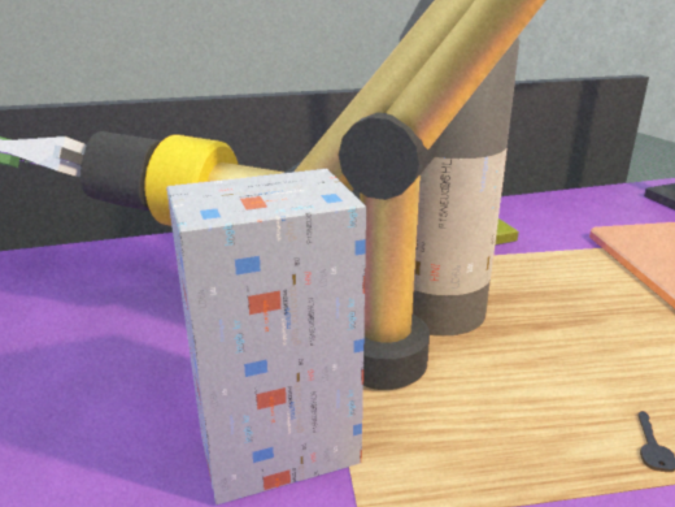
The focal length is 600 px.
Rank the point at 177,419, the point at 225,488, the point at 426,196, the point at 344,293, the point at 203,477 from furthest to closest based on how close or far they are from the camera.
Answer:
the point at 426,196
the point at 177,419
the point at 203,477
the point at 225,488
the point at 344,293

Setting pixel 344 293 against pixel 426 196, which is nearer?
pixel 344 293

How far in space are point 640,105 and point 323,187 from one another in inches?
31.39

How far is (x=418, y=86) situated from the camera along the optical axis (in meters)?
0.349

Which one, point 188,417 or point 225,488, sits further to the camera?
point 188,417

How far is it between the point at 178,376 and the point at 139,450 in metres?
0.076

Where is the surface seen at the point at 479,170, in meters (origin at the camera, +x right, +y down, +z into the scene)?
(0.106, -0.061, 0.441)

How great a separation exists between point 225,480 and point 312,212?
0.167 meters

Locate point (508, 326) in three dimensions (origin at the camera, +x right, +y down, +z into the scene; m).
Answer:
(0.148, 0.064, 0.515)

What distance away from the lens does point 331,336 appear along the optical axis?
1.075 feet

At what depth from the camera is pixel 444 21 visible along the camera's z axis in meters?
0.332

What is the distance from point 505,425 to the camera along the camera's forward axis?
16.01 inches

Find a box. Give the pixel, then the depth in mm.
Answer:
(273, 325), 312 mm

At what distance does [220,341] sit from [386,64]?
19.1cm

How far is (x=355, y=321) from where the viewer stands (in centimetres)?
32.9

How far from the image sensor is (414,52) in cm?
34.6

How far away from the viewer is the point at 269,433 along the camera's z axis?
0.342 meters

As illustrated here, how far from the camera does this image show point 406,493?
1.171 feet

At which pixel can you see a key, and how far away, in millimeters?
(653, 450), 380 millimeters
